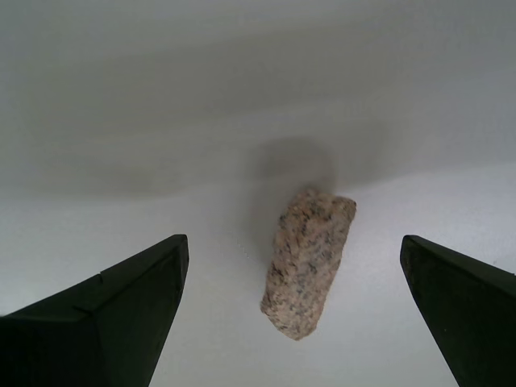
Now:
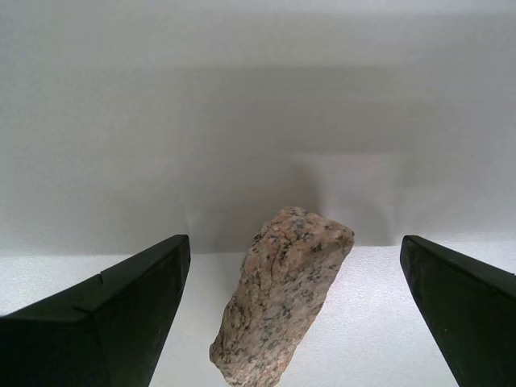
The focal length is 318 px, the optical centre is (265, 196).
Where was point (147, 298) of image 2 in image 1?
on the gripper
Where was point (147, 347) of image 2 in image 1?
on the gripper
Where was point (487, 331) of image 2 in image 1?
on the gripper
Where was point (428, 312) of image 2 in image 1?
on the gripper
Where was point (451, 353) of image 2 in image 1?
on the gripper
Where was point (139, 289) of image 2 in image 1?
on the gripper
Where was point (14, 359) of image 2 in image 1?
on the gripper
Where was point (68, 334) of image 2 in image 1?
on the gripper
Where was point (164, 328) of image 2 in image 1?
on the gripper
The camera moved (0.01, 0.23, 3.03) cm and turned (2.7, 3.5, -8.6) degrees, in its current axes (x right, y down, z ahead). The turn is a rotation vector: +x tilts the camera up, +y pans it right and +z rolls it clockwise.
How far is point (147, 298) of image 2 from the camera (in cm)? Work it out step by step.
In image 1: it moves with the camera, so can't triangulate
Depth: about 7.7 cm
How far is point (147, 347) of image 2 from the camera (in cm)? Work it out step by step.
In image 1: it moves with the camera, so can't triangulate
Depth: about 7.8 cm
